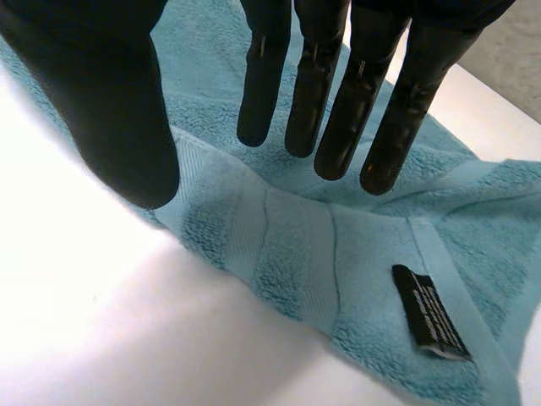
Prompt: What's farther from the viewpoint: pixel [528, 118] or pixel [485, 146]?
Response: pixel [528, 118]

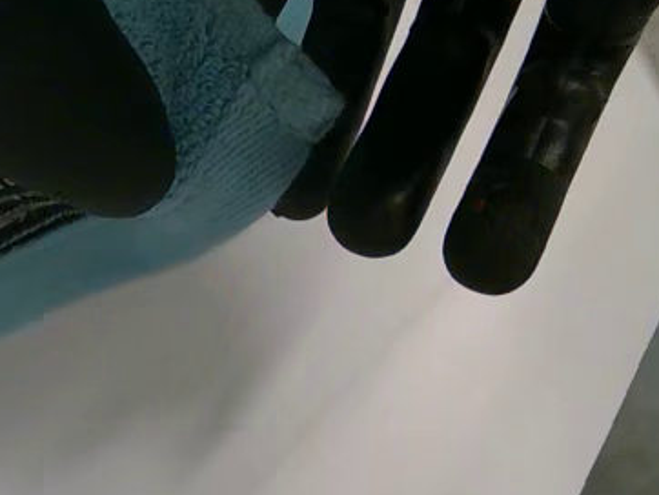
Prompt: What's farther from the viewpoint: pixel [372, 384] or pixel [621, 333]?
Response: pixel [621, 333]

